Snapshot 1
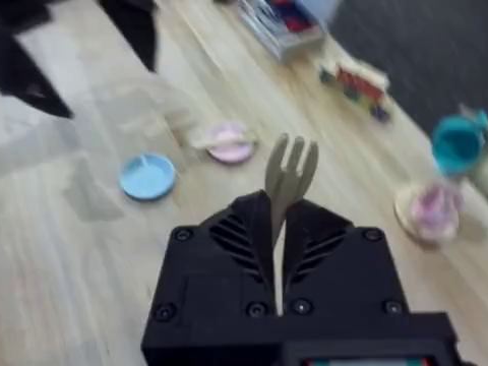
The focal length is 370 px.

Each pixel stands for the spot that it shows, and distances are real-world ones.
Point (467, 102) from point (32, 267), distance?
The actual distance between point (467, 102) and point (32, 267) is close to 84.6 inches.
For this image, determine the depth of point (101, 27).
The estimated depth of point (101, 27) from the camera is 29.6 inches.
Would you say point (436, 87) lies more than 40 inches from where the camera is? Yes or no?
yes
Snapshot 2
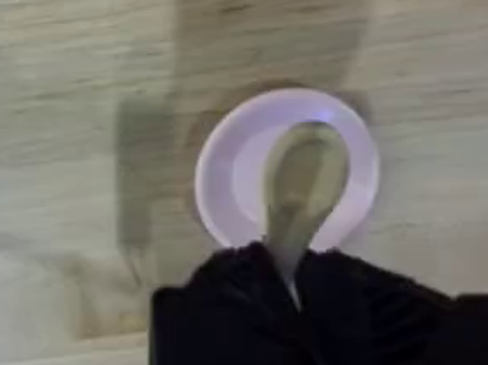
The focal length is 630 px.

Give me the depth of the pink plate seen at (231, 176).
The depth of the pink plate seen at (231, 176) is 10.8 inches.
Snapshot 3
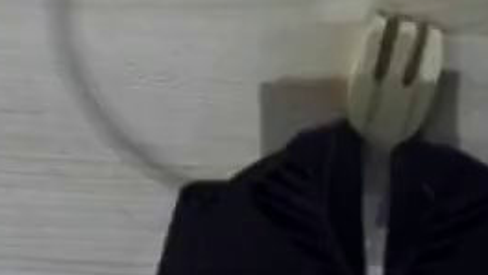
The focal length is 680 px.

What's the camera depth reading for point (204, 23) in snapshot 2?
The range from the camera to point (204, 23) in snapshot 2 is 10.1 inches.
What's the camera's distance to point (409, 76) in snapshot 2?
Measured from the camera, point (409, 76) in snapshot 2 is 11.1 inches away.
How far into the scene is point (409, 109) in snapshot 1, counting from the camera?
Point (409, 109) in snapshot 1 lies at roughly 74.3 inches from the camera.
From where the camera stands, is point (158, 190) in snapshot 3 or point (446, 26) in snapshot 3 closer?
Between point (158, 190) in snapshot 3 and point (446, 26) in snapshot 3, the one that comes first in depth is point (446, 26) in snapshot 3.
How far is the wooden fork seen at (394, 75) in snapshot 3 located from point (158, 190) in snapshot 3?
Measured point to point, the wooden fork seen at (394, 75) in snapshot 3 and point (158, 190) in snapshot 3 are 3.2 inches apart.
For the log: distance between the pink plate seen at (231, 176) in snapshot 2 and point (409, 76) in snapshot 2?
As the crow flies, the pink plate seen at (231, 176) in snapshot 2 to point (409, 76) in snapshot 2 is 3.3 inches.
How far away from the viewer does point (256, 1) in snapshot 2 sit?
The picture puts point (256, 1) in snapshot 2 at a depth of 10.1 inches.
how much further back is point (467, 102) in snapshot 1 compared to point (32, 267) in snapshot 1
The range offset of point (467, 102) in snapshot 1 beyond point (32, 267) in snapshot 1 is 57.1 inches.
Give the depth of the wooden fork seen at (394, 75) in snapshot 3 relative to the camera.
The wooden fork seen at (394, 75) in snapshot 3 appears at a camera distance of 7.4 inches.
